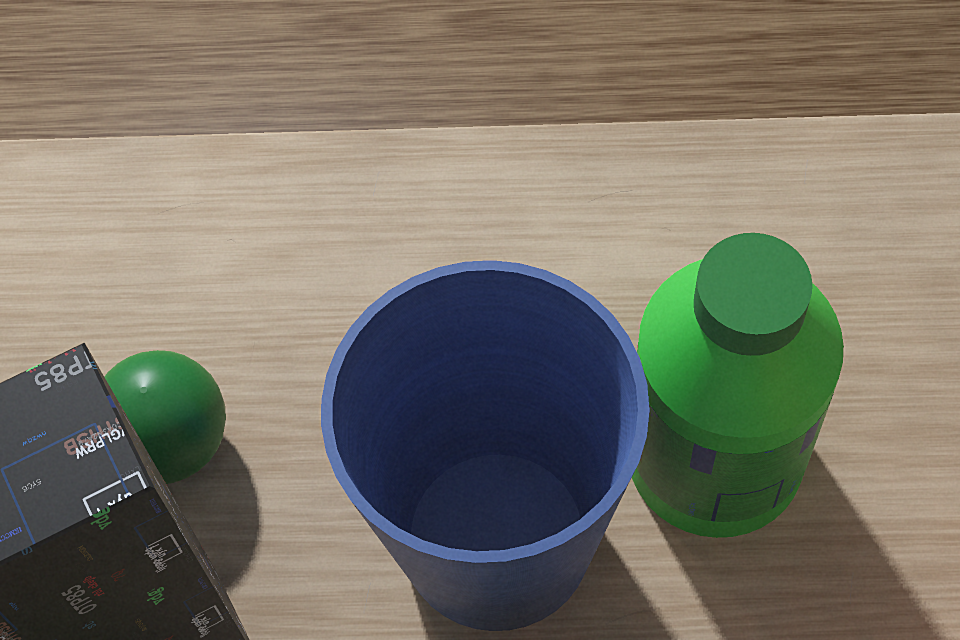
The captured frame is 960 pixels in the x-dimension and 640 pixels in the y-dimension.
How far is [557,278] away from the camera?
0.461 metres

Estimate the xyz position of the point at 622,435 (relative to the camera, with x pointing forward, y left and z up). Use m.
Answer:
(0.466, -0.039, -0.032)

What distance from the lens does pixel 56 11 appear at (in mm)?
1546

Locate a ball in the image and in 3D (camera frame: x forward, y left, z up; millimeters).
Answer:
(171, 409), at (522, 95, -28)

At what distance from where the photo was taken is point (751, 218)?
590mm

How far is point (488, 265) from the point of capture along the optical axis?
0.464m

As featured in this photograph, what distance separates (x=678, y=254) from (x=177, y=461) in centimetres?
18.5

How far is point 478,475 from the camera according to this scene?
547 mm

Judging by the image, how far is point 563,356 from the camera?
48.6cm

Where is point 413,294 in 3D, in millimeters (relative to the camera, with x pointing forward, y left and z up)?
(464, 18, 7)

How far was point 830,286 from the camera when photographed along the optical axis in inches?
22.70

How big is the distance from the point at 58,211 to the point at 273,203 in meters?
0.077

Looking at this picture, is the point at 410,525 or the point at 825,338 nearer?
the point at 825,338

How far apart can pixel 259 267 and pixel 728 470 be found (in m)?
0.190

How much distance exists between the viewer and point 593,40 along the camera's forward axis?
1.509m

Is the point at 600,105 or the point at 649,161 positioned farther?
the point at 600,105

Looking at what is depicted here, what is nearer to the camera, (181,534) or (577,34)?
(181,534)

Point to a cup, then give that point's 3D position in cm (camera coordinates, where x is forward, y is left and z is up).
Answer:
(487, 434), at (53.9, -0.2, -3.6)

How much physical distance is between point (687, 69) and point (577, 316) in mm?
1060
